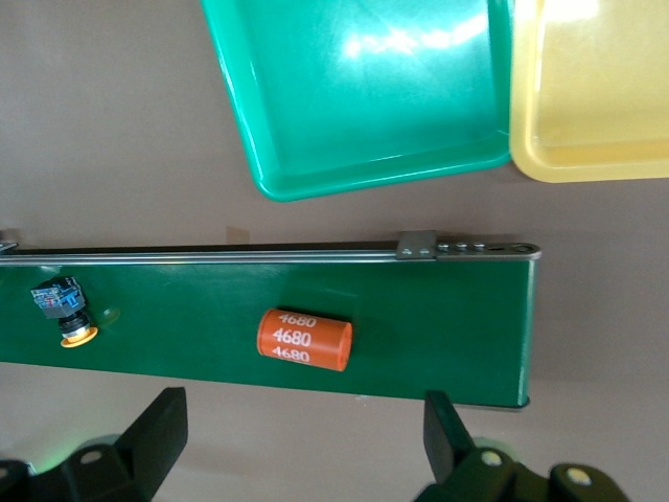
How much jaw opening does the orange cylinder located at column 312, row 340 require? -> 4.4 cm
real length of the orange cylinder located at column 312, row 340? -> 9.1 cm
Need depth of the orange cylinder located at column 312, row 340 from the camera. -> 37.3 cm
